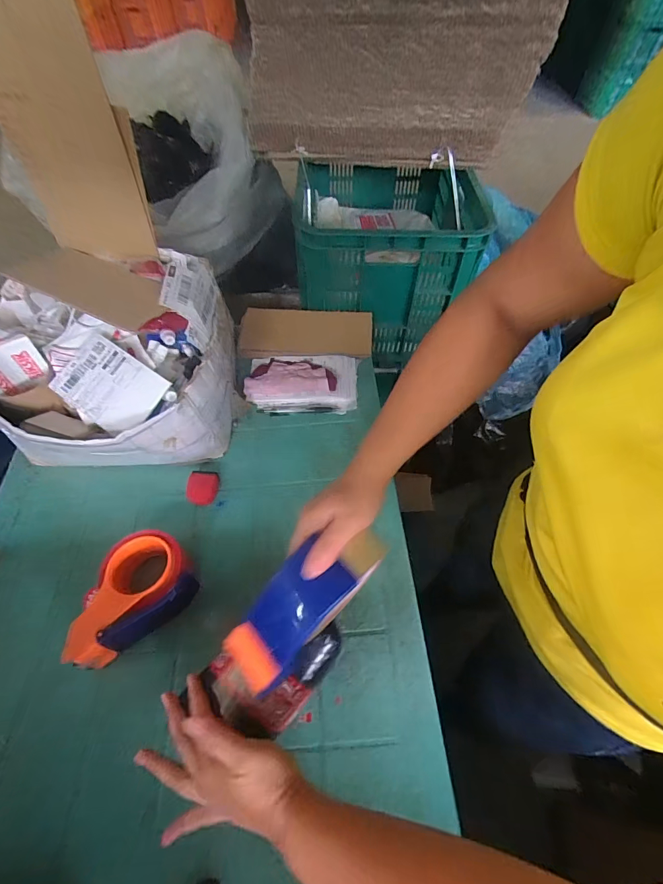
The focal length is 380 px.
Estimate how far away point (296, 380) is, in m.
0.679
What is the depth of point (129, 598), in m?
0.455
